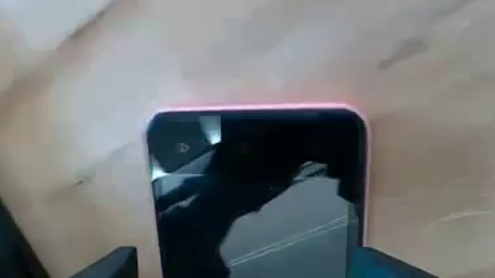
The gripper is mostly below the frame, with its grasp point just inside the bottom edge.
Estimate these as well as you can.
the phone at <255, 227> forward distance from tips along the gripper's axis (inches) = 1.0
